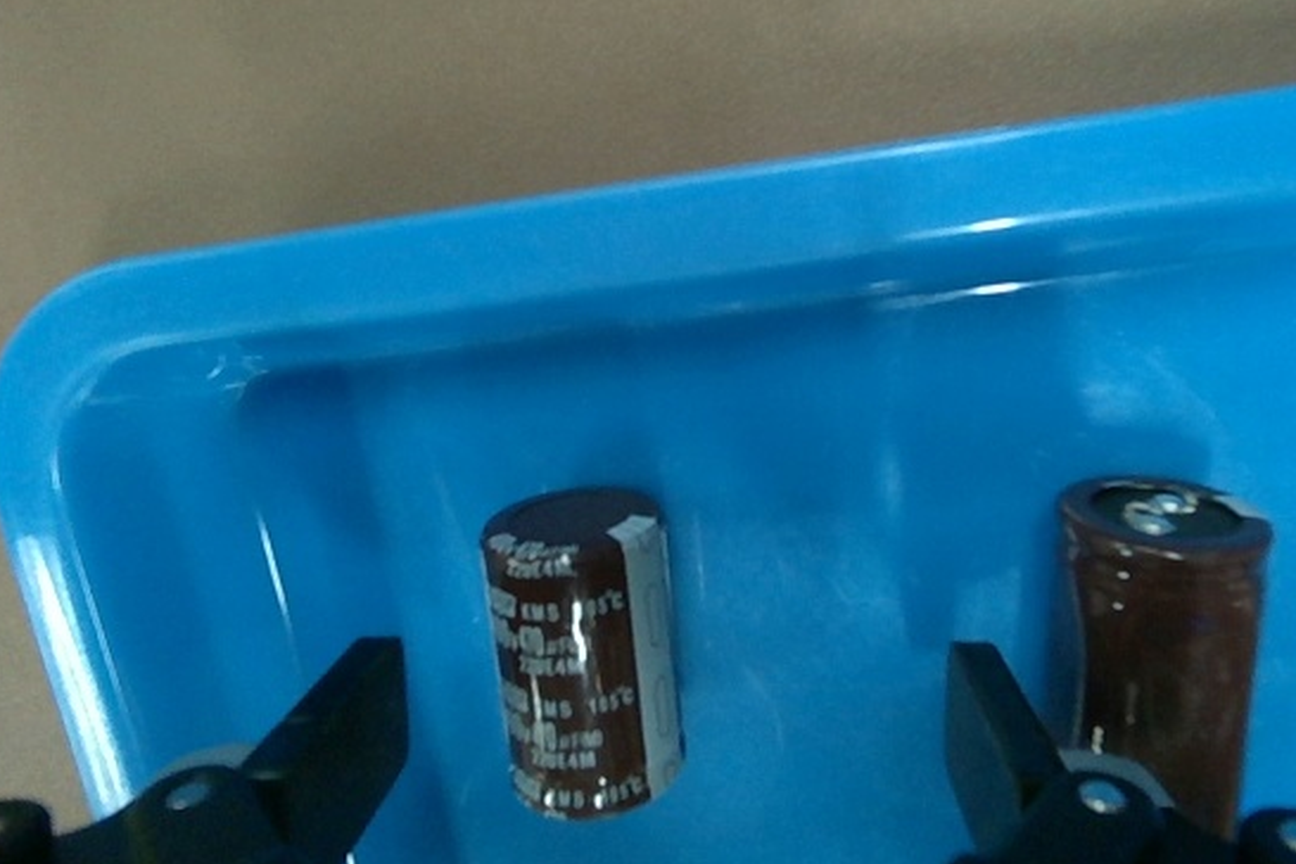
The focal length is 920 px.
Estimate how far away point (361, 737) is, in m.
0.14
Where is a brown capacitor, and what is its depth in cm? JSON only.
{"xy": [580, 651], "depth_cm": 14.2}
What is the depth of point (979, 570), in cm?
15.9
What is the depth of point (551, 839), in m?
0.18
